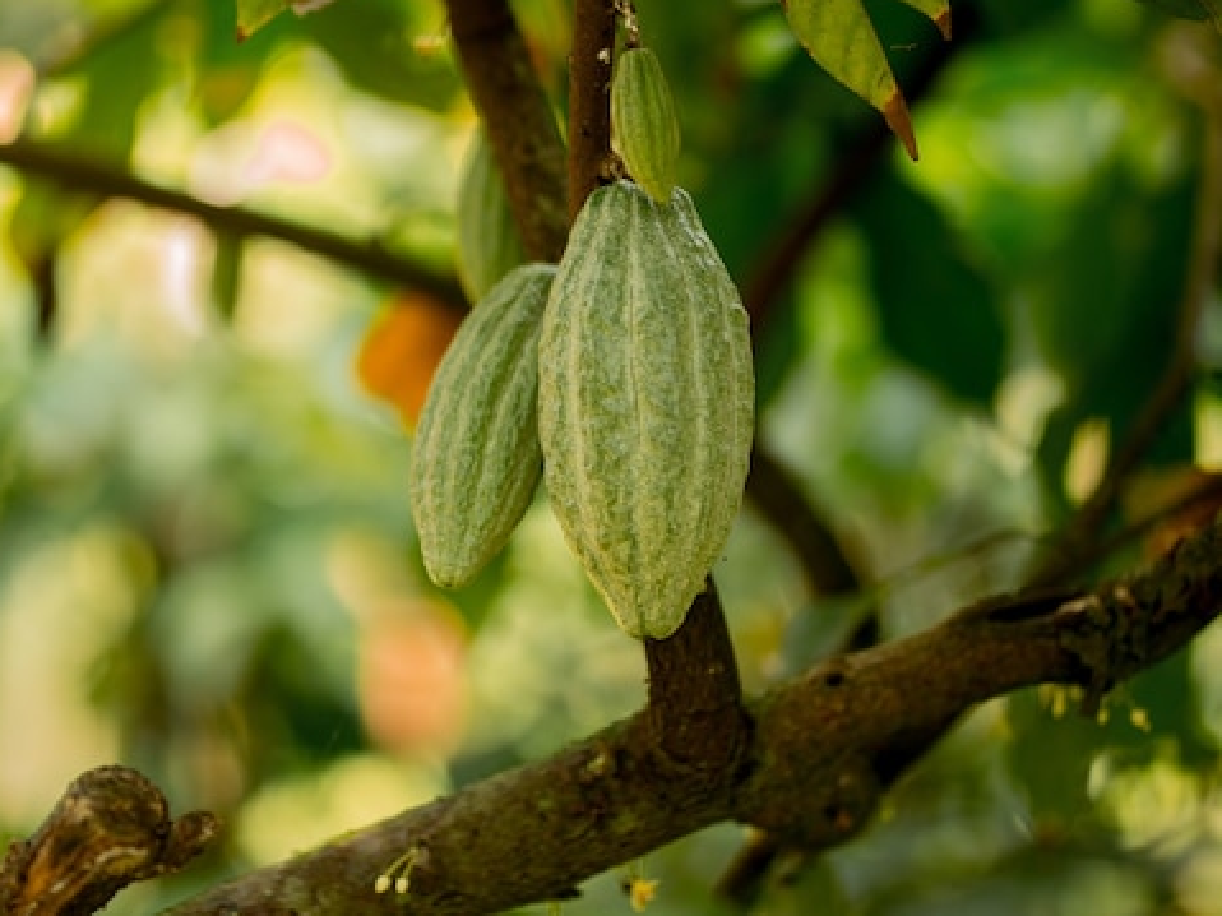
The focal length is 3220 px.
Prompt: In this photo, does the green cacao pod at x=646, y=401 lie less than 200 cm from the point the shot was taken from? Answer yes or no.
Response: yes

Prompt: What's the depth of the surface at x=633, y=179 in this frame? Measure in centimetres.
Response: 116.6 cm

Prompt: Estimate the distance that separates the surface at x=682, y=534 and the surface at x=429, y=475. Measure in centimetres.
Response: 12.0 cm

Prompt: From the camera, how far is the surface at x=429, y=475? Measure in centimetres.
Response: 120.2 cm

